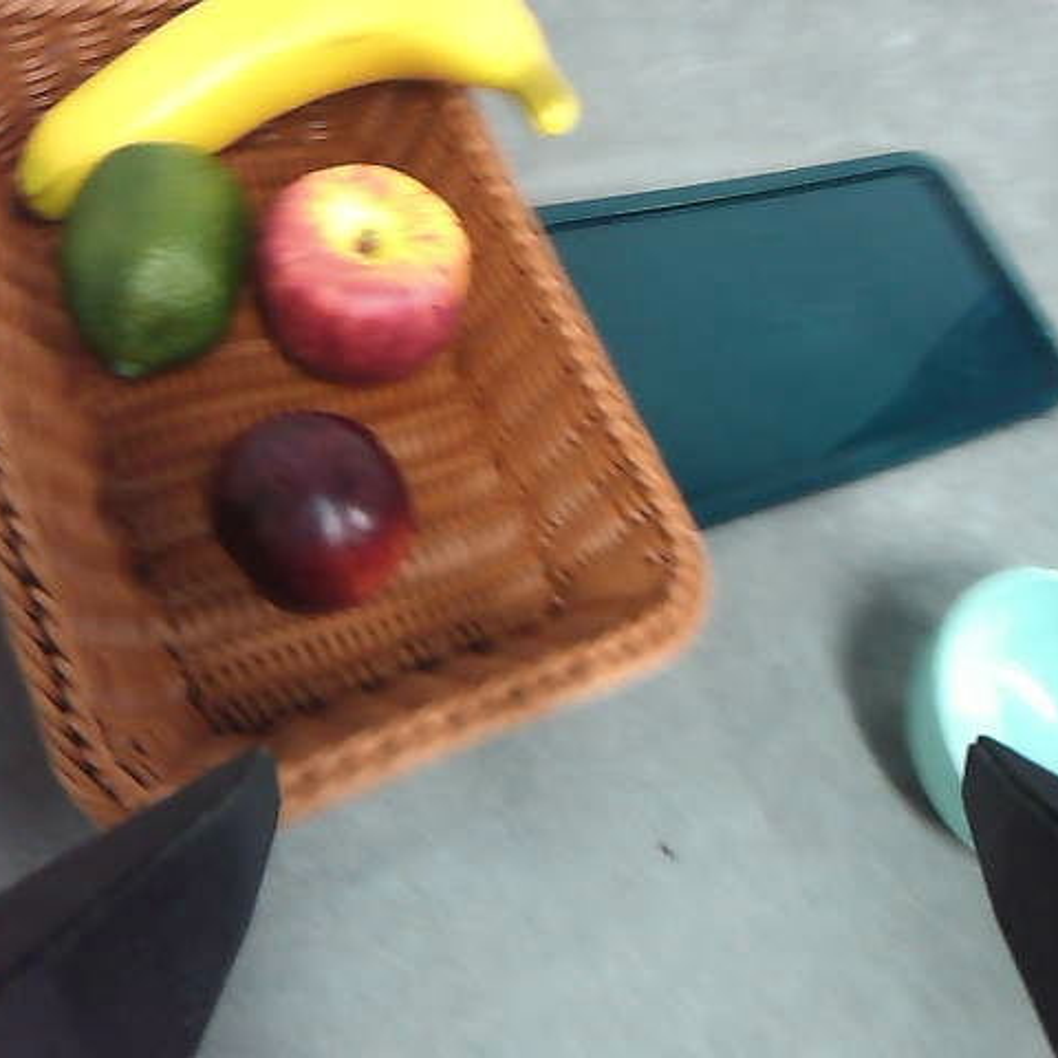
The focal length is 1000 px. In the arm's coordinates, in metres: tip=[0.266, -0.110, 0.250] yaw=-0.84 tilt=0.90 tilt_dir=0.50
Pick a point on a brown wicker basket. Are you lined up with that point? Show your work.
Brown wicker basket: at (552, 578)
Where the gripper would land if it went straight down: (435, 969)
Gap right in the picture: about 0.030 m
Gap up in the picture: about 0.131 m
Picture right, in the arm's axes = (cos(yaw), sin(yaw)) = (cos(-0.84), sin(-0.84)) = (0.667, -0.745)
Picture up, in the arm's axes = (-sin(yaw), cos(yaw)) = (0.745, 0.667)
Move = gap right * picture right + gap up * picture up = 0.030 * (0.667, -0.745) + 0.131 * (0.745, 0.667) = (0.118, 0.065) m
Goal = tip + move = (0.266, -0.110) + (0.118, 0.065) = (0.384, -0.045) m
Distance to move = sqrt(0.118^2 + 0.065^2) = 0.135 m
Lined up (within 0.02 m)? 0.135 >= 0.02, so no
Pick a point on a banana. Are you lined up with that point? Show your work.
Banana: at (234, 65)
Where the gripper would land if it went straight down: (435, 969)
Gap right in the picture: about -0.102 m
Gap up in the picture: about 0.278 m
Picture right, in the arm's axes = (cos(yaw), sin(yaw)) = (cos(-0.84), sin(-0.84)) = (0.667, -0.745)
Picture up, in the arm's axes = (-sin(yaw), cos(yaw)) = (0.745, 0.667)
Move = gap right * picture right + gap up * picture up = -0.102 * (0.667, -0.745) + 0.278 * (0.745, 0.667) = (0.139, 0.261) m
Goal = tip + move = (0.266, -0.110) + (0.139, 0.261) = (0.405, 0.151) m
Distance to move = sqrt(0.139^2 + 0.261^2) = 0.296 m
Lined up (within 0.02 m)? 0.296 >= 0.02, so no
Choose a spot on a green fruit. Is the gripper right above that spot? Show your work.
Green fruit: at (155, 243)
Where the gripper would land if it went straight down: (435, 969)
Gap right in the picture: about -0.113 m
Gap up in the picture: about 0.201 m
Picture right, in the arm's axes = (cos(yaw), sin(yaw)) = (cos(-0.84), sin(-0.84)) = (0.667, -0.745)
Picture up, in the arm's axes = (-sin(yaw), cos(yaw)) = (0.745, 0.667)
Move = gap right * picture right + gap up * picture up = -0.113 * (0.667, -0.745) + 0.201 * (0.745, 0.667) = (0.074, 0.218) m
Goal = tip + move = (0.266, -0.110) + (0.074, 0.218) = (0.340, 0.108) m
Distance to move = sqrt(0.074^2 + 0.218^2) = 0.230 m
Lined up (within 0.02 m)? 0.230 >= 0.02, so no
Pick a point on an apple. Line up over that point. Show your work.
Apple: at (366, 254)
Where the gripper would land if it went straight down: (435, 969)
Gap right in the picture: about -0.049 m
Gap up in the picture: about 0.206 m
Picture right, in the arm's axes = (cos(yaw), sin(yaw)) = (cos(-0.84), sin(-0.84)) = (0.667, -0.745)
Picture up, in the arm's axes = (-sin(yaw), cos(yaw)) = (0.745, 0.667)
Move = gap right * picture right + gap up * picture up = -0.049 * (0.667, -0.745) + 0.206 * (0.745, 0.667) = (0.121, 0.174) m
Goal = tip + move = (0.266, -0.110) + (0.121, 0.174) = (0.387, 0.064) m
Distance to move = sqrt(0.121^2 + 0.174^2) = 0.212 m
Lined up already (within 0.02 m)? 0.212 >= 0.02, so no
